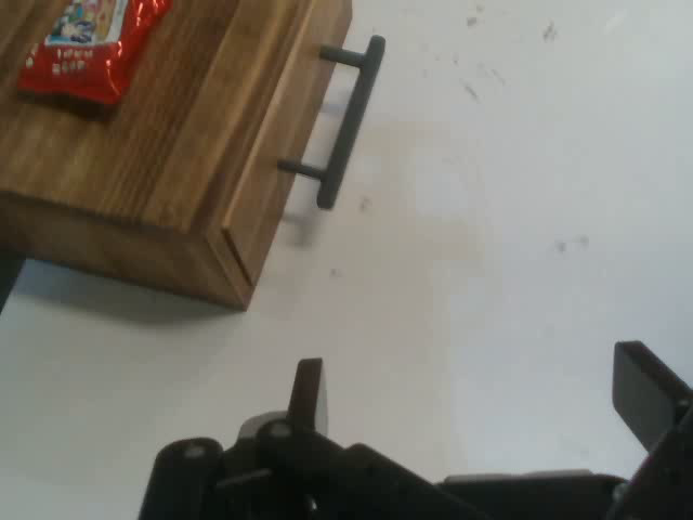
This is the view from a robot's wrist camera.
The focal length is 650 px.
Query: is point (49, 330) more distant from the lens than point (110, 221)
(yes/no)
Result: Yes.
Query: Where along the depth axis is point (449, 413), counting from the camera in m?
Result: 0.521
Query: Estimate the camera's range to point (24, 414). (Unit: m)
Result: 0.530
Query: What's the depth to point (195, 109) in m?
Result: 0.481
